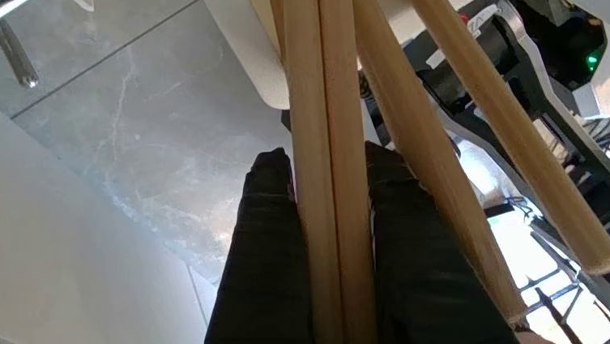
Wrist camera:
How far are the point at (x=60, y=58) and the point at (x=149, y=42) from each other? In centimeters, please.
=> 12.0 centimeters.
How far is the point at (x=553, y=100) from the point at (x=71, y=77)? In centimeters, please.
=> 68.3 centimeters.
Calculate the distance from the point at (x=125, y=79) to the point at (x=552, y=97). In centimeters, please.
=> 61.9 centimeters.
Compute the depth of the point at (x=71, y=77) in camera coordinates. In centimeters, please.
=> 71.1 centimeters.
